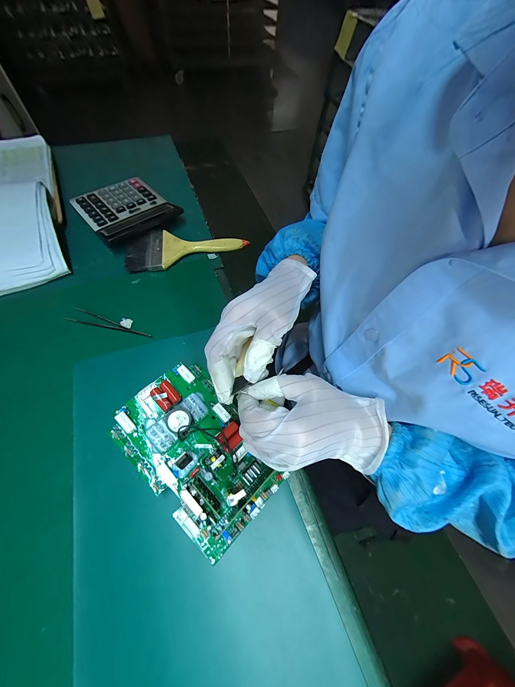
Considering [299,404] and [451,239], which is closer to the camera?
[451,239]

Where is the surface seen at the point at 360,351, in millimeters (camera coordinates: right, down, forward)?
(96, 8, 233)

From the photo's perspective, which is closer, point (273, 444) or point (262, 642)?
point (273, 444)

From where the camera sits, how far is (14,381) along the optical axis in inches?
15.13

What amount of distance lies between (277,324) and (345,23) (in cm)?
161.4

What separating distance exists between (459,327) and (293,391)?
127 millimetres

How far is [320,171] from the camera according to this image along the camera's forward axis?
306 millimetres

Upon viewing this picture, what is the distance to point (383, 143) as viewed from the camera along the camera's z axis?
0.195 metres

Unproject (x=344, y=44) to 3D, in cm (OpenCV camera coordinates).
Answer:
(38.1, -130.4, 108.3)

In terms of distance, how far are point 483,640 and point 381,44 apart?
135.9 centimetres

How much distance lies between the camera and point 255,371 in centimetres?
23.1

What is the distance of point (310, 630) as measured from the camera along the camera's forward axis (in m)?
0.228

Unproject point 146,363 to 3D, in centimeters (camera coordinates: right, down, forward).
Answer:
(-15.4, 2.7, 34.5)

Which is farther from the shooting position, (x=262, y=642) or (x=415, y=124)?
(x=262, y=642)

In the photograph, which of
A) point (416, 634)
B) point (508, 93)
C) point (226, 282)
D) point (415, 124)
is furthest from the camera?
point (416, 634)

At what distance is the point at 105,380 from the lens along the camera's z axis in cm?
31.9

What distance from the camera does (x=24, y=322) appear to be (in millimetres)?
379

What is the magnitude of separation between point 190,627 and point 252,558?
0.074 meters

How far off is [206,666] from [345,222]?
0.412m

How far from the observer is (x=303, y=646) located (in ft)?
0.733

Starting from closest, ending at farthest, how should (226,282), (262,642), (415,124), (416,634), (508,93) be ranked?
(508,93), (415,124), (262,642), (226,282), (416,634)

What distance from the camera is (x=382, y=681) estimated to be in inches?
8.50

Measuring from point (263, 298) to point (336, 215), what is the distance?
106 millimetres
